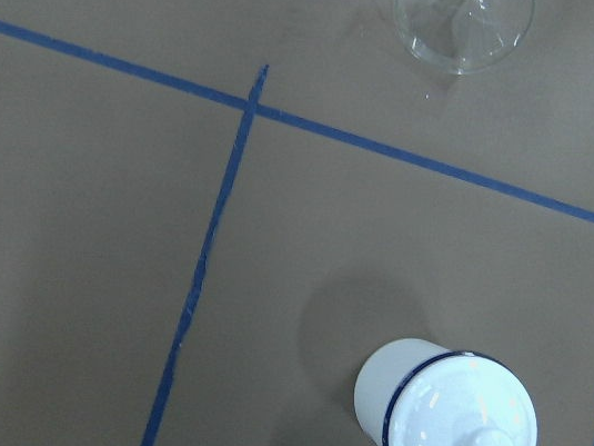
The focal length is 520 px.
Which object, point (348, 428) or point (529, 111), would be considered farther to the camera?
point (529, 111)

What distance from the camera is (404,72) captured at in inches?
17.66

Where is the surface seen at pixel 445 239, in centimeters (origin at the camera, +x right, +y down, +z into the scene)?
(13.0, 1.5, 44.8)

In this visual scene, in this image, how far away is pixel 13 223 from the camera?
1.317 feet

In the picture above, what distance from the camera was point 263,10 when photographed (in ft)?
1.421

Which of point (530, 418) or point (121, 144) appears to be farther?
point (121, 144)

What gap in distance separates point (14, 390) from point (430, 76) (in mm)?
424

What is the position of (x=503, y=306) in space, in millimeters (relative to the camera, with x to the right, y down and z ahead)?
(183, 74, 454)

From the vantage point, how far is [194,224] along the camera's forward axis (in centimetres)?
41.9

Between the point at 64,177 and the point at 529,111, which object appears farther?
the point at 529,111

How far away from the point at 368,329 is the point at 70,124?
0.293 meters

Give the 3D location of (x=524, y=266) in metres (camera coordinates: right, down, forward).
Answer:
(0.203, 0.039, 0.458)

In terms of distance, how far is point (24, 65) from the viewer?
1.333ft

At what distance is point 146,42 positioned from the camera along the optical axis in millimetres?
419

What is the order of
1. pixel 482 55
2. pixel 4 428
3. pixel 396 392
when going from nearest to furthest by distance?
pixel 396 392, pixel 4 428, pixel 482 55

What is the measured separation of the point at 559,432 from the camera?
1.495ft

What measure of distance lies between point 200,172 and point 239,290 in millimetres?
101

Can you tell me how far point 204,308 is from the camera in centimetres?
41.8

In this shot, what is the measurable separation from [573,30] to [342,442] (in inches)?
16.66

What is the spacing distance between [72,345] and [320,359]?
0.196 meters

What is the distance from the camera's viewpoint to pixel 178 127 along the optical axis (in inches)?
16.54

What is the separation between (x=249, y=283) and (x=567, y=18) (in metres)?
0.378

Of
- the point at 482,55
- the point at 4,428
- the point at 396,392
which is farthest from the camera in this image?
the point at 482,55
